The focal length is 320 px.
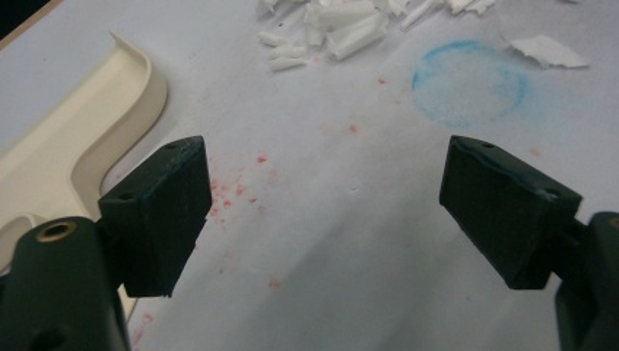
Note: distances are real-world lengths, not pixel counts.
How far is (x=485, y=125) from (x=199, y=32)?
19.1 cm

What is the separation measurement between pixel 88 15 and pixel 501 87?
342mm

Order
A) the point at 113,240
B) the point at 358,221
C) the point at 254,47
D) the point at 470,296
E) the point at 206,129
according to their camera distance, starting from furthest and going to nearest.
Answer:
the point at 254,47
the point at 206,129
the point at 358,221
the point at 470,296
the point at 113,240

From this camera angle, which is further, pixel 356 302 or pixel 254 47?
pixel 254 47

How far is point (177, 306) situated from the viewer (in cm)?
13.0

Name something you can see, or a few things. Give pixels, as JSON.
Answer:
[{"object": "blue ring stain", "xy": [469, 81]}]

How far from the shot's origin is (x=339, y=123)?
0.149m

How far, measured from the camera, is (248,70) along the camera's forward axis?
0.185m

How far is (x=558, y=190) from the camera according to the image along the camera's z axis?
68mm

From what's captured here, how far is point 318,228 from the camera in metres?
0.128

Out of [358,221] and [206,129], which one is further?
[206,129]

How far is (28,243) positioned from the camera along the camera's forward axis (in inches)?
2.49

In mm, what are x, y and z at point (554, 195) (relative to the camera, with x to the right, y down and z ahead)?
(52, 4, 67)

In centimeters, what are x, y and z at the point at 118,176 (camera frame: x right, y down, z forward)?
(-10.6, 0.0, 17.5)

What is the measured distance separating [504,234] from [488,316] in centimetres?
3.6

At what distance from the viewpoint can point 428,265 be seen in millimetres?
110

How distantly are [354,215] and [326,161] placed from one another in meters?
0.029

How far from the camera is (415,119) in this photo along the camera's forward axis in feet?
0.452
